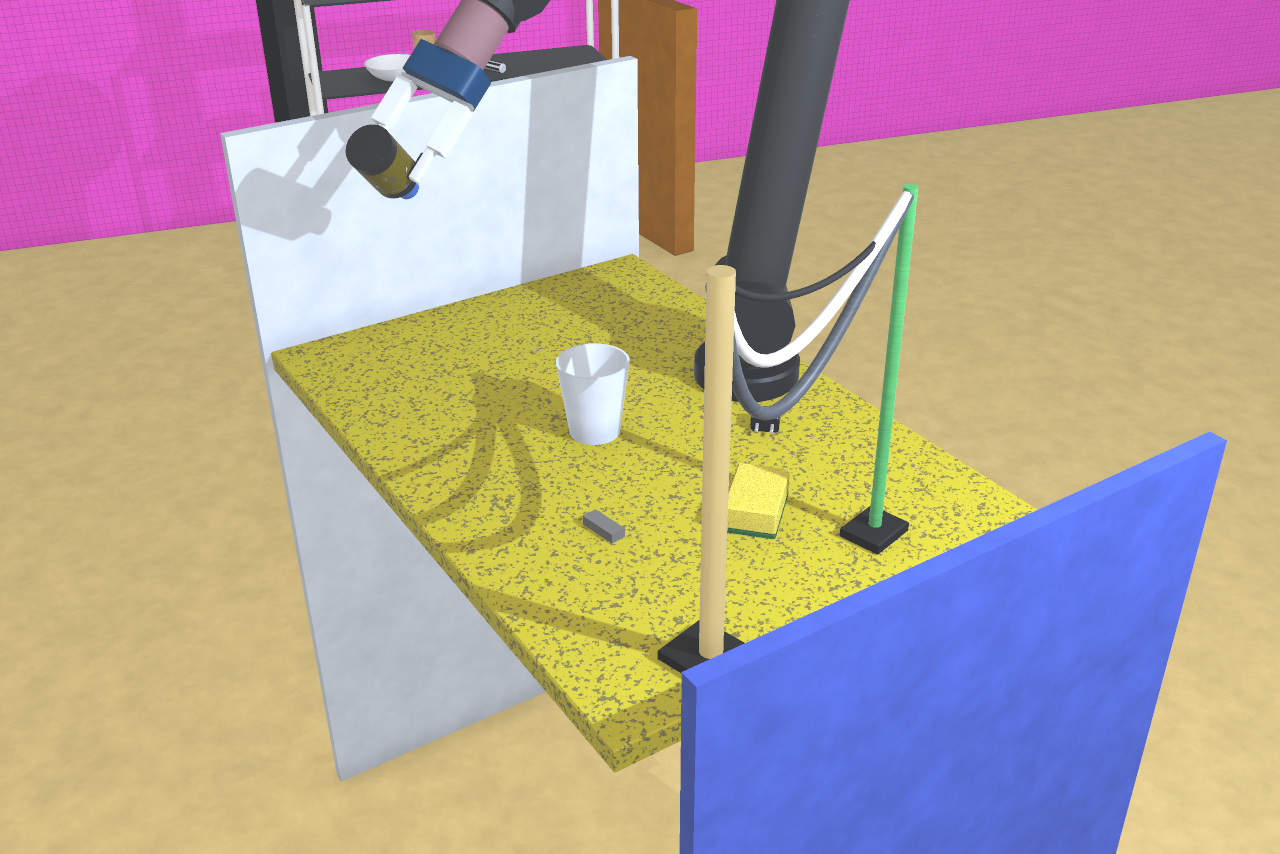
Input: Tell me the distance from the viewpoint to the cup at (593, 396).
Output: 5.2 feet or so.
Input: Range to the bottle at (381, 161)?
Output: Roughly 5.1 feet.
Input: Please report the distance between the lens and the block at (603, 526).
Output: Depth: 4.8 feet.
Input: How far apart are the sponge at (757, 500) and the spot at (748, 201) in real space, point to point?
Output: 1.3 feet
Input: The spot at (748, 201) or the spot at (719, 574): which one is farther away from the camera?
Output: I think the spot at (748, 201).
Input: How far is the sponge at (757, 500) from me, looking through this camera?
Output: Maybe 4.8 feet.
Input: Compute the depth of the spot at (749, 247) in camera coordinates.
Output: Roughly 5.4 feet.
